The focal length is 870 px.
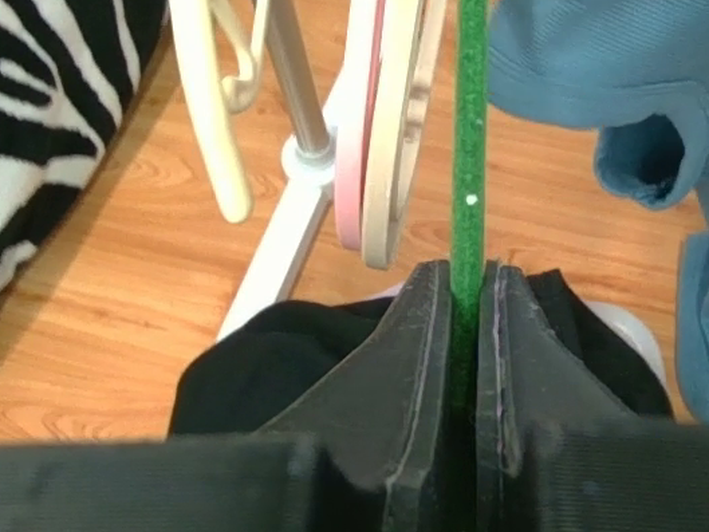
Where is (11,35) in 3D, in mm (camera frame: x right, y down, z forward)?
(-234, -160, 614)

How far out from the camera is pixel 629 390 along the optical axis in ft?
1.506

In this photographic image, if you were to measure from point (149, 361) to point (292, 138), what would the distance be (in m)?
0.196

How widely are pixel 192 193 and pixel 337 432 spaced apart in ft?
2.123

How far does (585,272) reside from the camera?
0.622 metres

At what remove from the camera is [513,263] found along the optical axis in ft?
2.088

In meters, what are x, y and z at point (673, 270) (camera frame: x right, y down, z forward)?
(0.233, 0.003, 0.609)

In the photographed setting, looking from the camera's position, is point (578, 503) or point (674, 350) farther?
point (674, 350)

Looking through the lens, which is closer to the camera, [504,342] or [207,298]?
[504,342]

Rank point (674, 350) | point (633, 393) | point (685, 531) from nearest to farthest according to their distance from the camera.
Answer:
point (685, 531)
point (633, 393)
point (674, 350)

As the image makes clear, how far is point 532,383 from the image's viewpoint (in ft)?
0.302

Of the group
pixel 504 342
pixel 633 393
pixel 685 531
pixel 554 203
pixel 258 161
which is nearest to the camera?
pixel 685 531

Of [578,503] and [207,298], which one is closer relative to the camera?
[578,503]

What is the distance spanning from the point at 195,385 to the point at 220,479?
481 millimetres

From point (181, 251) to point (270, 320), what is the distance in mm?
212

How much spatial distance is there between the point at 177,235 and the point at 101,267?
0.203 feet

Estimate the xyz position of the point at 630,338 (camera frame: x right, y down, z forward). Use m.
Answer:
(0.158, 0.041, 0.483)

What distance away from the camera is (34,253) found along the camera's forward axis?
0.689 meters

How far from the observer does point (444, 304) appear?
0.123m

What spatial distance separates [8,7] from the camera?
61.0cm

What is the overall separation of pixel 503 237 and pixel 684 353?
16.3 cm

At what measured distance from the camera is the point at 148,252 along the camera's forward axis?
696mm

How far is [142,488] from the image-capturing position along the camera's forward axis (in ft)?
0.116
